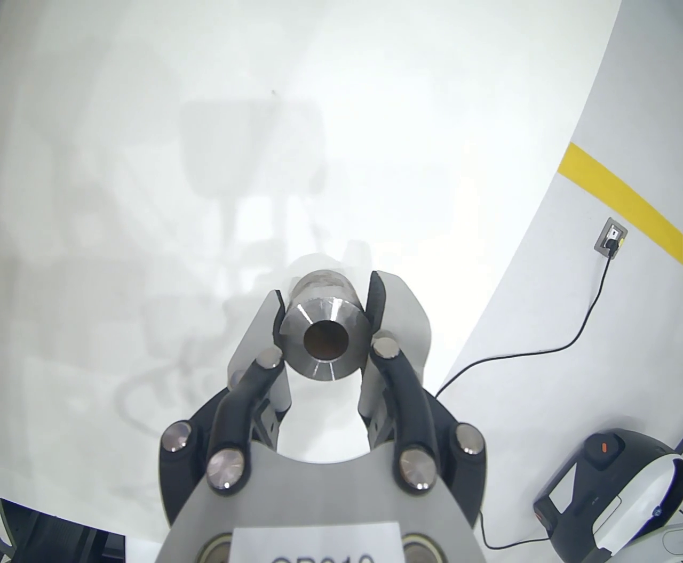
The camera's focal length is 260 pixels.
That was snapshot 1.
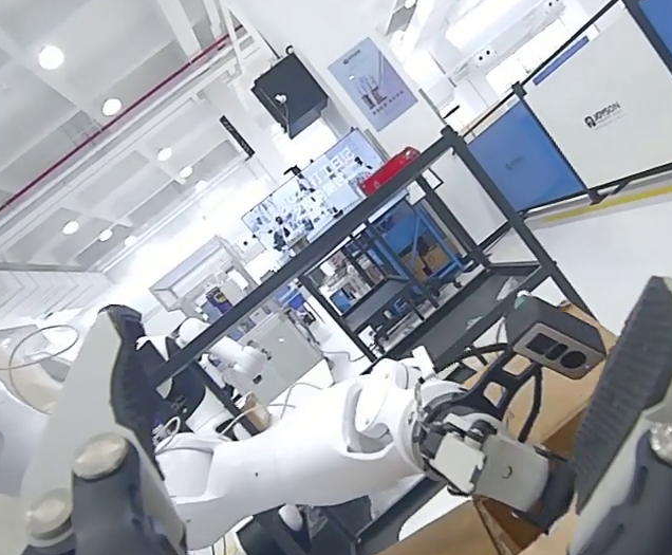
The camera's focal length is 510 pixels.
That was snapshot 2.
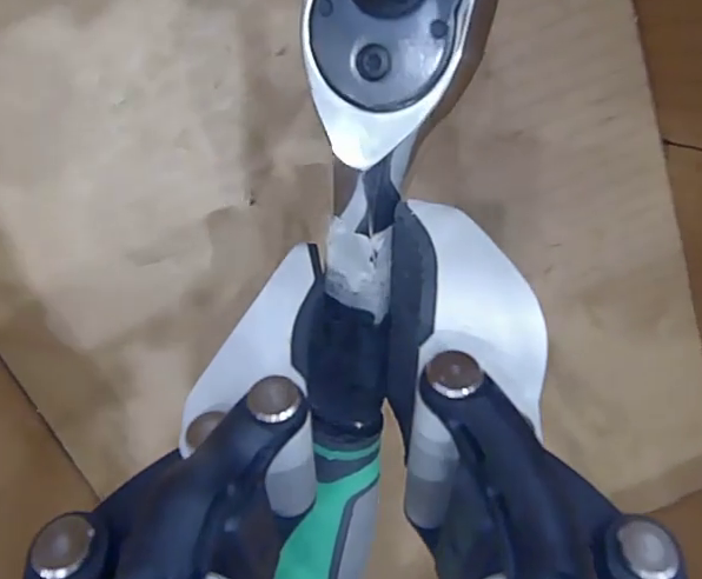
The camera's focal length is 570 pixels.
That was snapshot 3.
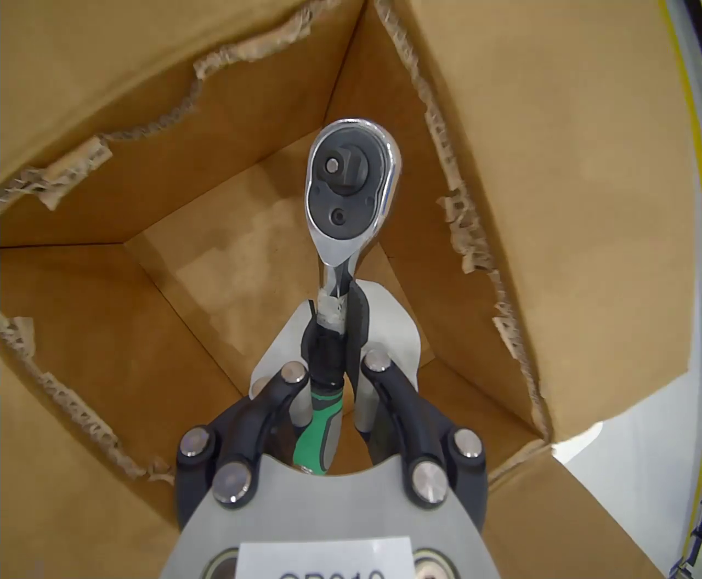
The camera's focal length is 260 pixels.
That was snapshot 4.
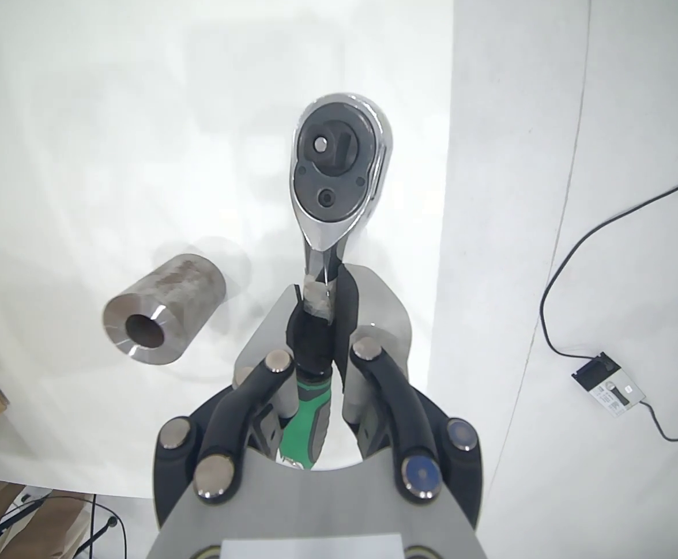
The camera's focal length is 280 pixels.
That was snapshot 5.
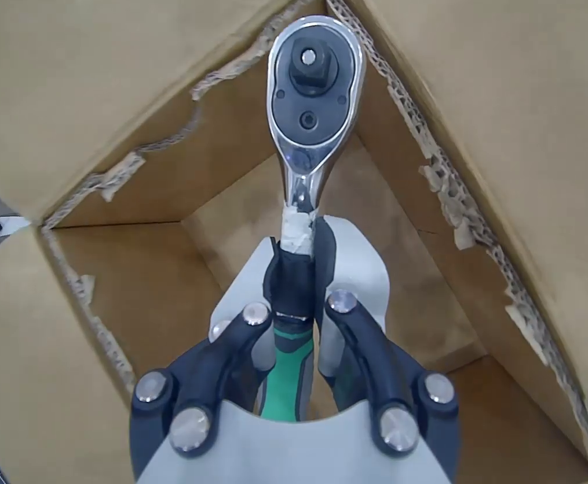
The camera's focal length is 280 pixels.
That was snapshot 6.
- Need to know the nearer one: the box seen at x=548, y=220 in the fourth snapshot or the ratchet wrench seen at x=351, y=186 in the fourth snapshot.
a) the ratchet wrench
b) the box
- a)
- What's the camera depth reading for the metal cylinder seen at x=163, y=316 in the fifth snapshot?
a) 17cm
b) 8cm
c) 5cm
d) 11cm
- d)
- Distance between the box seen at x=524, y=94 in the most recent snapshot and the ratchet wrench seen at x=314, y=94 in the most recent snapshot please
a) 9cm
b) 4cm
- a)
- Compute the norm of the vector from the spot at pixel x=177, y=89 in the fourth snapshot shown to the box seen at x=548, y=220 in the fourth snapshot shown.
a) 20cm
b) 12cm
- a)
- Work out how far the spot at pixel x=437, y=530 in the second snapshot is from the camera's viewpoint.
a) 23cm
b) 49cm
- b)
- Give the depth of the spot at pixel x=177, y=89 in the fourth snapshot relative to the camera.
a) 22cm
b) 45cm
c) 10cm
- c)
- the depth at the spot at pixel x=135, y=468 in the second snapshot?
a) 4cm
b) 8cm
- b)
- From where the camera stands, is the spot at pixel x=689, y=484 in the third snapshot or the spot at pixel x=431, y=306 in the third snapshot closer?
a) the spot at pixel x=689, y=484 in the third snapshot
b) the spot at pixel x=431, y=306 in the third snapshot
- b)
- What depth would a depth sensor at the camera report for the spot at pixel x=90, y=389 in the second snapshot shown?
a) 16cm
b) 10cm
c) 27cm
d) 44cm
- b)
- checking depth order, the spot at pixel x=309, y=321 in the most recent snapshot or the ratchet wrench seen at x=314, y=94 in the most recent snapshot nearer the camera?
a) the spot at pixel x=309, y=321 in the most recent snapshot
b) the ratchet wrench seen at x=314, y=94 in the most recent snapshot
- b)
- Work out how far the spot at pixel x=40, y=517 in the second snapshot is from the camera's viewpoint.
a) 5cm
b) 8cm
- b)
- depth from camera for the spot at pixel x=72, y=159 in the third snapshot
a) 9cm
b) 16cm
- b)
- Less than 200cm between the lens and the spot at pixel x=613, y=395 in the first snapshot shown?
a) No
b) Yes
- b)
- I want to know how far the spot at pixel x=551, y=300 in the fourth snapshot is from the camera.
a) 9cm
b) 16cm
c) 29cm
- b)
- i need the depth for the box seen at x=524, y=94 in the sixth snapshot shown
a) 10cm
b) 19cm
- a)
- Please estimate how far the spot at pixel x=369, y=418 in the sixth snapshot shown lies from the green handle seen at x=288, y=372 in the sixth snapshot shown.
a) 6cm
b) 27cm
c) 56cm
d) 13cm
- a)
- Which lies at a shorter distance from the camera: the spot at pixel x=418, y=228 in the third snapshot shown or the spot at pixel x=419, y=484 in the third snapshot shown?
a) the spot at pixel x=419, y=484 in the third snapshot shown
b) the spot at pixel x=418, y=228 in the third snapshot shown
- a)
